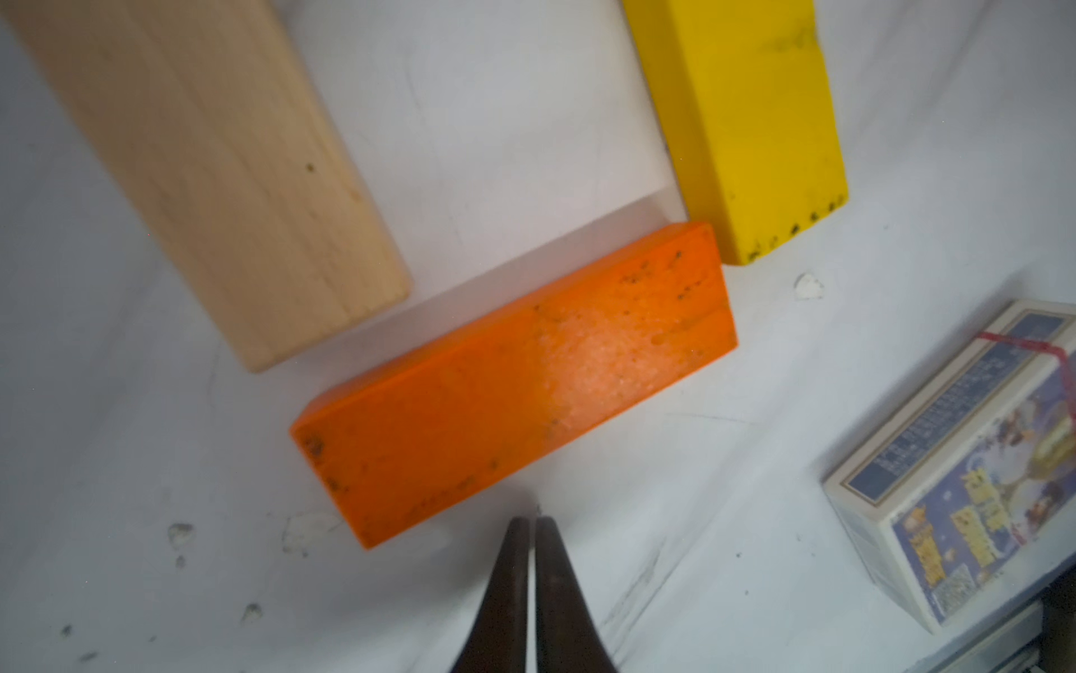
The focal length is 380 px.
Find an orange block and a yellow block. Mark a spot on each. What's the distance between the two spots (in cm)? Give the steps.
Orange block: at (427, 428), depth ≈ 7.3 cm
Yellow block: at (734, 66), depth ≈ 7.1 cm
Gap across the image ≈ 8.7 cm
Depth gap = 7.3 - 7.1 = 0.2 cm
Distance = √(gap across the image² + depth gap²) = √(8.7² + 0.2²) = 8.7 cm
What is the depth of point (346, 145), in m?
0.070
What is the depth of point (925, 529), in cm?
10.9
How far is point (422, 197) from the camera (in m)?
0.075
